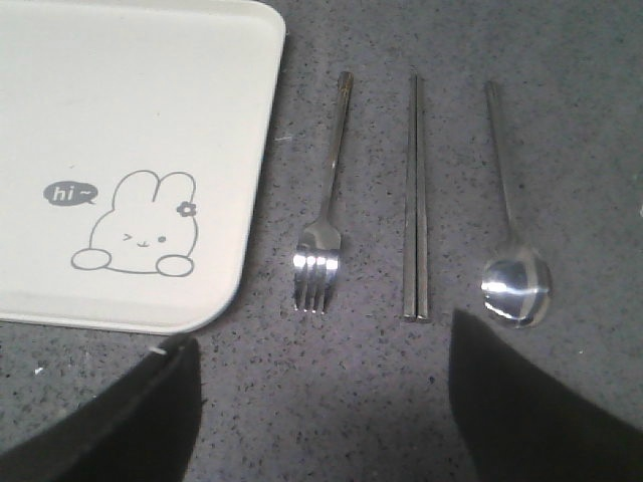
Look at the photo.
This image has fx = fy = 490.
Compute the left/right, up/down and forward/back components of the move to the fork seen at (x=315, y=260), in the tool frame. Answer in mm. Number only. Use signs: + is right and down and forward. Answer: -6, 43, 156
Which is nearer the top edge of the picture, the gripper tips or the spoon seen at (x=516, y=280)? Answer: the spoon seen at (x=516, y=280)
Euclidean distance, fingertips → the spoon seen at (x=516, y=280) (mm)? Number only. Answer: 190
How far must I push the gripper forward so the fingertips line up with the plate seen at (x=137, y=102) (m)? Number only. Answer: 0.249
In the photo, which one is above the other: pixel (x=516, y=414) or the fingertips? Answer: the fingertips
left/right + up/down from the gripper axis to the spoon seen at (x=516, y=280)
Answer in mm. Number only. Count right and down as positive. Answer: 105, 52
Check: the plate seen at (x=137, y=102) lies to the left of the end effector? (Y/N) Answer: Y
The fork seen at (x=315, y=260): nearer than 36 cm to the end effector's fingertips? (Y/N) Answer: Y
